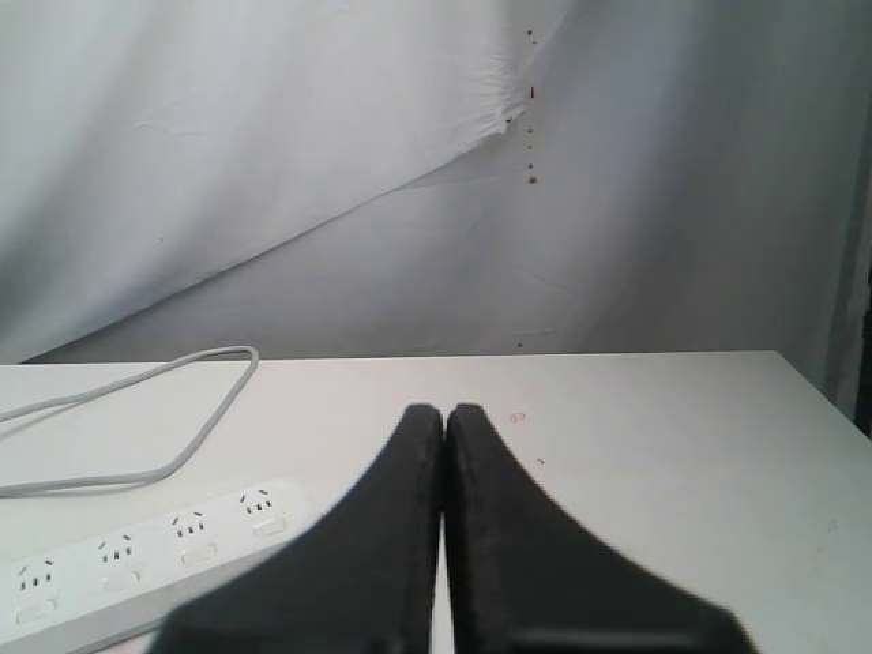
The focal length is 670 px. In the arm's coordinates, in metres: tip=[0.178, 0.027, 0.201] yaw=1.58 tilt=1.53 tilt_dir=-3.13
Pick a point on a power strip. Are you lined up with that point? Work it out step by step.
Power strip: pixel (149, 553)
Going straight down, the gripper lands: below the picture
Gap right in the picture: about -0.173 m
Gap up in the picture: about 0.209 m
Picture right, in the arm's axes = (cos(yaw), sin(yaw)) = (cos(1.58), sin(1.58)) = (-0.009, 1.000)
Picture up, in the arm's axes = (-sin(yaw), cos(yaw)) = (-1.000, -0.009)
Move = gap right * picture right + gap up * picture up = -0.173 * (-0.009, 1.000) + 0.209 * (-1.000, -0.009) = (-0.207, -0.175) m
Goal = tip + move = (0.178, 0.027) + (-0.207, -0.175) = (-0.029, -0.148) m
Distance to move = sqrt((-0.207)^2 + (-0.175)^2) = 0.271 m
Lined up (within 0.02 m)? 0.271 >= 0.02, so no
